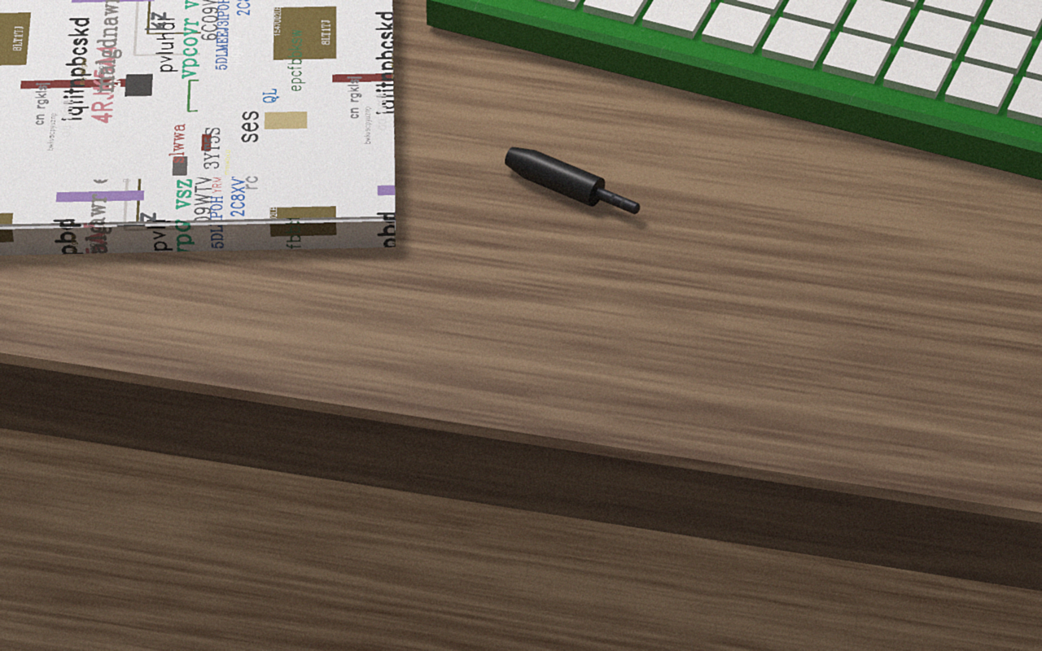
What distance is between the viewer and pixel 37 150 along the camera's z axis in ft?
3.977

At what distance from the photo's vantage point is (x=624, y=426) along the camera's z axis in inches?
44.99

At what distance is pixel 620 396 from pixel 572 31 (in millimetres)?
147

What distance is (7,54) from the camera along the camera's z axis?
1245mm

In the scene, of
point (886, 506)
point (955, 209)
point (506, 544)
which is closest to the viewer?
point (886, 506)

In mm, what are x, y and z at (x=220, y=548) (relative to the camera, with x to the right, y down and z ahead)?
(-157, 116, 2171)

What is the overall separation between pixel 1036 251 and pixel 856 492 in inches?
4.41

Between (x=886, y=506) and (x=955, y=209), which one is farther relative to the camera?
(x=955, y=209)

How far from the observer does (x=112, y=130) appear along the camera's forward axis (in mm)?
1219

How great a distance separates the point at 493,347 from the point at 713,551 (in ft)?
3.328

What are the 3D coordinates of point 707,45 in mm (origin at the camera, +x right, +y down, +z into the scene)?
(56, -84, 1243)

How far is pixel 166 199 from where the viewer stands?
1.196m

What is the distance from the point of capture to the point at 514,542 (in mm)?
2173

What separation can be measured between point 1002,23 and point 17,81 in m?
0.294

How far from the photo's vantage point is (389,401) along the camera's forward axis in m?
1.150

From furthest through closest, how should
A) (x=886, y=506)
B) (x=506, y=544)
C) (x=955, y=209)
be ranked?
(x=506, y=544), (x=955, y=209), (x=886, y=506)

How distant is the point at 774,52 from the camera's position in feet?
4.056

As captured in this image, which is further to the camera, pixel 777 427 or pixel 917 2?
pixel 917 2

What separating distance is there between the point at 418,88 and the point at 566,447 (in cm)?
15.9

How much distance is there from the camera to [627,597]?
2.144 metres

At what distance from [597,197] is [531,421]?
0.299 ft

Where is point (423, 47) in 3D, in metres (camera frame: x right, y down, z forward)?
(-0.030, -0.084, 1.265)

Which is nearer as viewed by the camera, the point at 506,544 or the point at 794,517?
the point at 794,517
